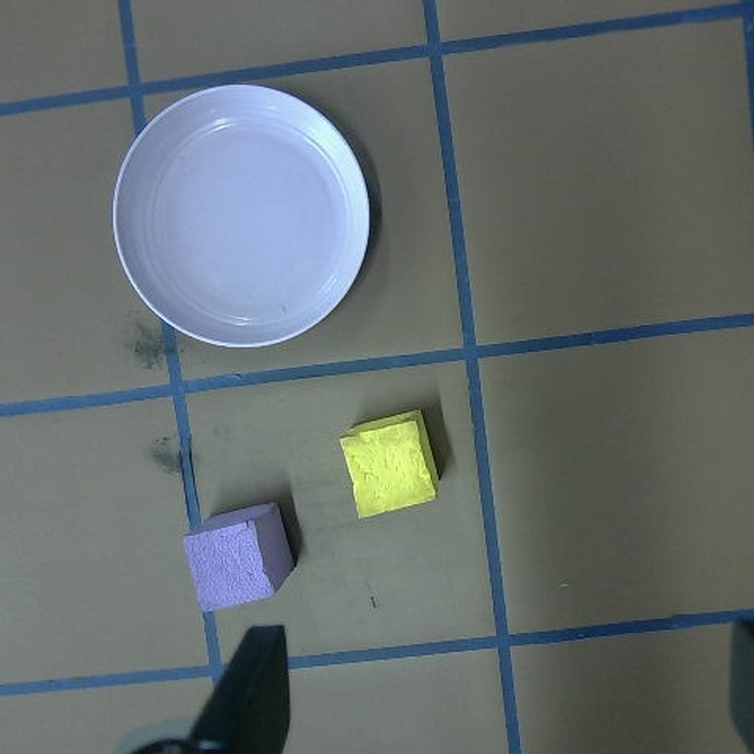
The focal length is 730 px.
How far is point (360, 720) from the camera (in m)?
0.605
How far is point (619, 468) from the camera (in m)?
0.585
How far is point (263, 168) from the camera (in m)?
0.575
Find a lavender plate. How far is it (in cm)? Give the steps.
Position in the image: (241, 214)
Opposite edges: (241, 85), (241, 347)
Span in the image = 347 - 85 = 262 px
True span ≈ 20.1 cm
Distance = focal length × true span / span in the image = 730 × 20.1 / 262 = 56.0 cm
